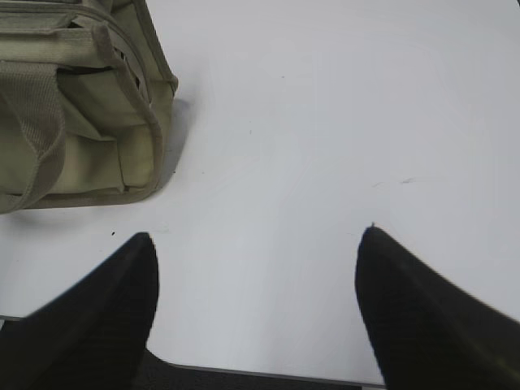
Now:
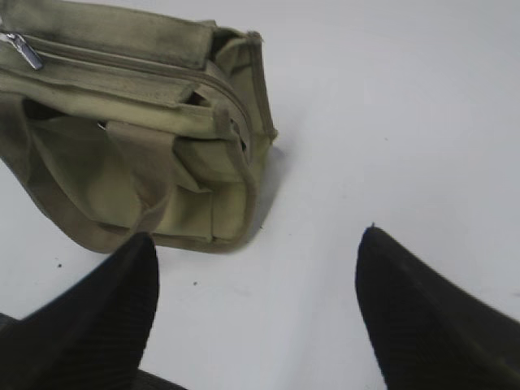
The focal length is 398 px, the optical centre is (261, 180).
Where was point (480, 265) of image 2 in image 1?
[373, 171]
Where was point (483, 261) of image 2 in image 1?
[376, 168]
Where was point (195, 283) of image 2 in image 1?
[113, 233]
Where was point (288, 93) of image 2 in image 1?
[185, 48]
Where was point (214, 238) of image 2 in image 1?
[126, 187]
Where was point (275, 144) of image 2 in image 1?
[178, 95]
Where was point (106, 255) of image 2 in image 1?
[14, 225]
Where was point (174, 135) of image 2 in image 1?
[56, 65]
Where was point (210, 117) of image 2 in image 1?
[90, 38]
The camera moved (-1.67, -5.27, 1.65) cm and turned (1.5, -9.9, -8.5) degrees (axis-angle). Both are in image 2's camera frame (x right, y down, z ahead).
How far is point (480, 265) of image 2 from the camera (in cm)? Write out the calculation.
In image 1: (373, 171)
Lens distortion: small
Without the rotation = (373, 171) rotated by (-1.5, 9.9, 8.5) degrees = (451, 204)
Disparity in y = 204 - 265 = -61 px
Pixels from centre = 204 - 180 = 24 px
Depth = (focal length * move down - pixels from centre * move ahead) / disparity = (398 * (-5.27) - 24 * 1.65) / (-61) = (-2097.46 - 39.6) / (-61) = -2137.06 / (-61) = 35.0 cm
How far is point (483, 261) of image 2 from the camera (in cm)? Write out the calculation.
In image 1: (376, 168)
Lens distortion: small
Without the rotation = (376, 168) rotated by (-1.5, 9.9, 8.5) degrees = (455, 202)
Disparity in y = 202 - 261 = -59 px
Pixels from centre = 202 - 180 = 22 px
Depth = (focal length * move down - pixels from centre * move ahead) / disparity = (398 * (-5.27) - 22 * 1.65) / (-59) = (-2097.46 - 36.3) / (-59) = -2133.76 / (-59) = 36.2 cm
